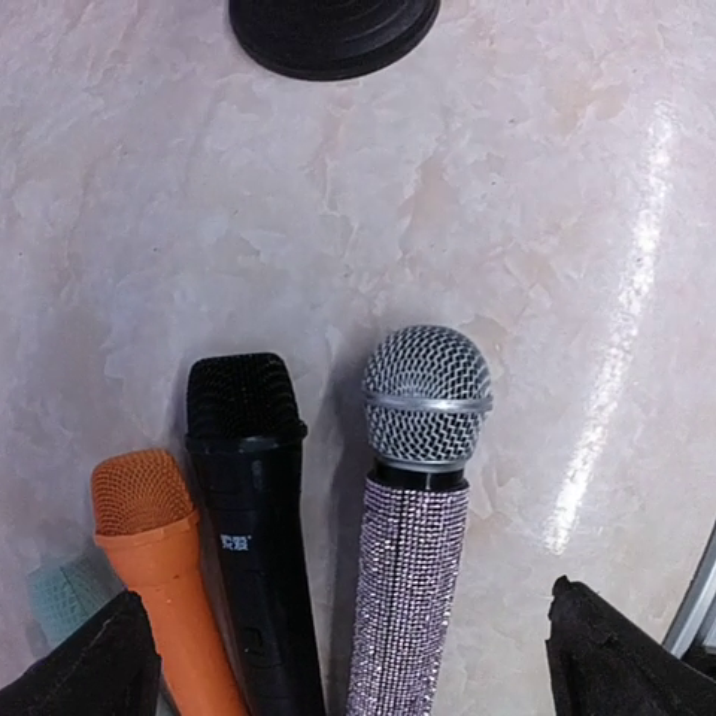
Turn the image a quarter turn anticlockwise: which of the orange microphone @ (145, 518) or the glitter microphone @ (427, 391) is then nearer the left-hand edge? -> the glitter microphone
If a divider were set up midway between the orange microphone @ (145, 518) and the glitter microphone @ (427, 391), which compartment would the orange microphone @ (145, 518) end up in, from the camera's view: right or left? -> left
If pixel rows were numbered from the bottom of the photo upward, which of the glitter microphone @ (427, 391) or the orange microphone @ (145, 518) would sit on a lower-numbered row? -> the orange microphone
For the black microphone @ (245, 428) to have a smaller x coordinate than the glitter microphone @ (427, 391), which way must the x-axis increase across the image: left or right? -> right
